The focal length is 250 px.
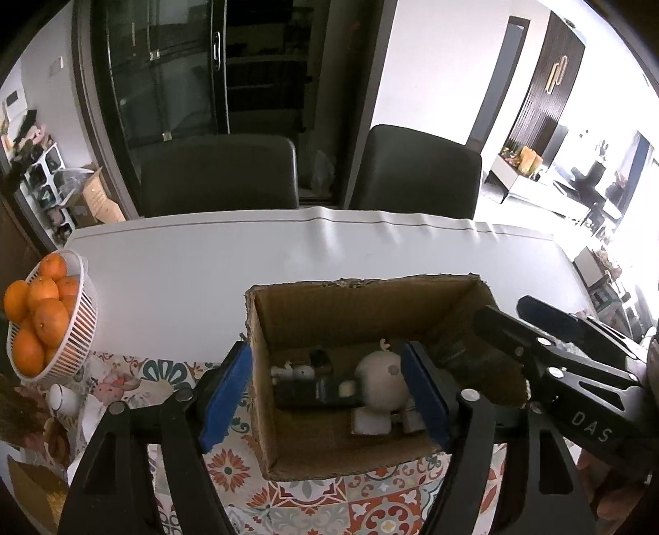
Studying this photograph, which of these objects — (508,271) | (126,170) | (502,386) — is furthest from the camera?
(126,170)

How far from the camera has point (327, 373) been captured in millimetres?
294

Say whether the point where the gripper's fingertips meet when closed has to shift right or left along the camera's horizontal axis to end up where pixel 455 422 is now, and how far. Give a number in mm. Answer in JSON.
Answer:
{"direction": "right", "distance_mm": 41}

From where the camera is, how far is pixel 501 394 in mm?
192

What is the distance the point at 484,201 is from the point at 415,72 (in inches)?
63.77

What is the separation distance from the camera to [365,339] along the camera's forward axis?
314 mm

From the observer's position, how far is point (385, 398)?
238 mm

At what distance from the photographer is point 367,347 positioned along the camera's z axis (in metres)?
0.325

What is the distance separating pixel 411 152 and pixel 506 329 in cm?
62.0

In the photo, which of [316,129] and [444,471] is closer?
[444,471]

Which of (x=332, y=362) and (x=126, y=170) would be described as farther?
(x=126, y=170)

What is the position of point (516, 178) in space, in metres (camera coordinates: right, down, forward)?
(1.796, -0.961, 1.754)

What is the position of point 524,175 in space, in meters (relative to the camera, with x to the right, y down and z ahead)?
(1.921, -1.018, 1.751)

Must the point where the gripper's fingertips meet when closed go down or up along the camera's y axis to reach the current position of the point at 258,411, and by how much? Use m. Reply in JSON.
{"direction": "down", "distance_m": 0.053}

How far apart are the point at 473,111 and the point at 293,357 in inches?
58.69

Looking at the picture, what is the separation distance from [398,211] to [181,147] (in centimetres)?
57.4

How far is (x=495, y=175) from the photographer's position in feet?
6.711

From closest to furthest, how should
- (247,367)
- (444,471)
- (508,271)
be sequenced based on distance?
(247,367), (444,471), (508,271)

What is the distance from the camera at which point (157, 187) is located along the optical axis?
44.1cm

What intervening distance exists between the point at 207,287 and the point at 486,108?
327.0 cm

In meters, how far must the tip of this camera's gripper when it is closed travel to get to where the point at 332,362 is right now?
0.190

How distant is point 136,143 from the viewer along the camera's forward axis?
101.2cm

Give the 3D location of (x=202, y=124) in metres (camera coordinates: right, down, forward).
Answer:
(-0.664, -0.826, 1.043)

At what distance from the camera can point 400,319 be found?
0.914ft

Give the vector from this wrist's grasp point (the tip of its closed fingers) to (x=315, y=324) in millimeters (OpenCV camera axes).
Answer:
(-11, 10, 125)

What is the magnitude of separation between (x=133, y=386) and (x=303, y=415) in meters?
0.216

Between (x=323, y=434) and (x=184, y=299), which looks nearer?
(x=323, y=434)
